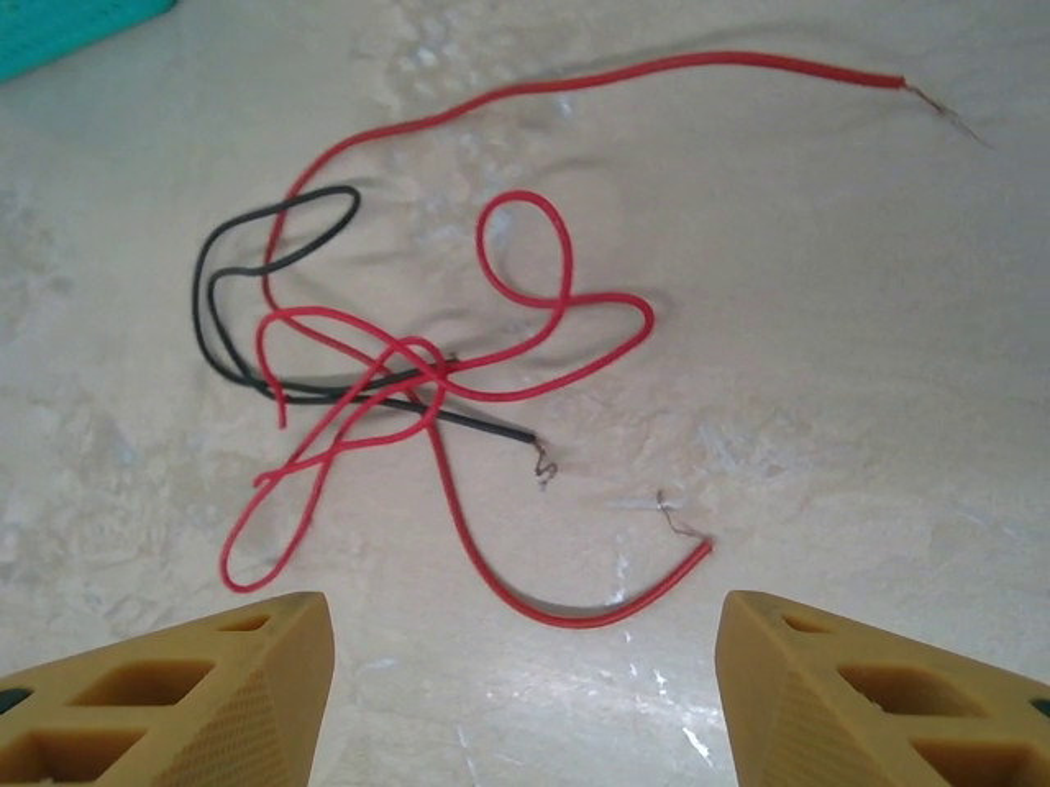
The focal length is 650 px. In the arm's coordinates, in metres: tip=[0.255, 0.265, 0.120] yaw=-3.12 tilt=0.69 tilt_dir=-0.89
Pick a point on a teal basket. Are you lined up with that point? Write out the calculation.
Teal basket: at (41, 31)
Going straight down, the gripper lands at: (695, 526)
Gap right in the image ~ -0.296 m
Gap up in the image ~ 0.216 m
Image right, in the arm's axes = (cos(yaw), sin(yaw)) = (cos(-3.12), sin(-3.12)) = (-1.000, -0.022)
Image up, in the arm's axes = (-sin(yaw), cos(yaw)) = (0.022, -1.000)
Move = gap right * image right + gap up * image up = -0.296 * (-1.000, -0.022) + 0.216 * (0.022, -1.000) = (0.301, -0.209) m
Goal = tip + move = (0.255, 0.265) + (0.301, -0.209) = (0.556, 0.056) m
Distance to move = sqrt(0.301**2 + (-0.209)**2) = 0.366 m
Lined up (within 0.02 m)? 0.366 >= 0.02, so no
